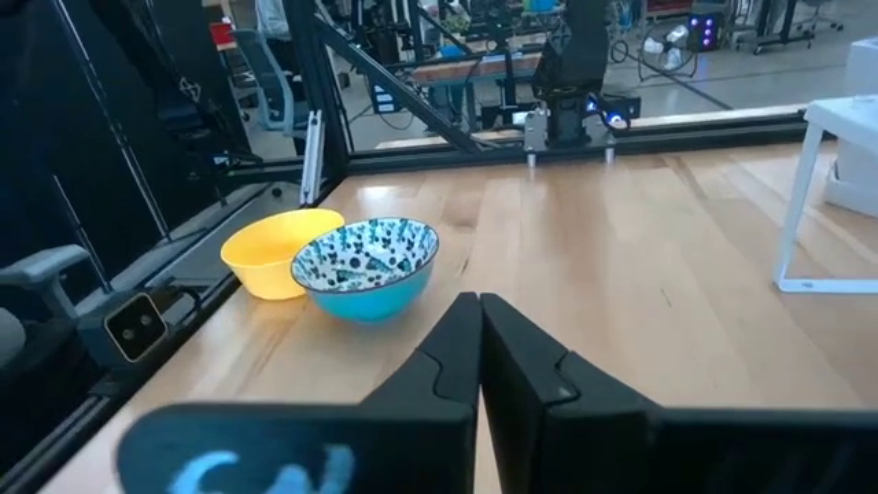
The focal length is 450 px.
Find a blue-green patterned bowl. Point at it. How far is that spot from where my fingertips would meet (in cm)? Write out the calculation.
Where the fingertips would meet: pixel (482, 322), depth ≈ 10.9 cm
Blue-green patterned bowl: pixel (364, 266), depth ≈ 42.2 cm
Ahead = object depth - fingertip depth = 42.2 - 10.9 = 31.3 cm
Right of the fingertips ≈ -8.1 cm
Down from the fingertips ≈ 0.1 cm
Total distance = √(ahead² + right² + down²) = √(31.3² + (-8.1)² + 0.1²) = 32.3 cm
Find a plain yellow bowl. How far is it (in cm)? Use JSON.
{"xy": [261, 249], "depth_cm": 47.1}
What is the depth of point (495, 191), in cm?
61.0
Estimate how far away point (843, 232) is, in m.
0.386
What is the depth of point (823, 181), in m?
0.473
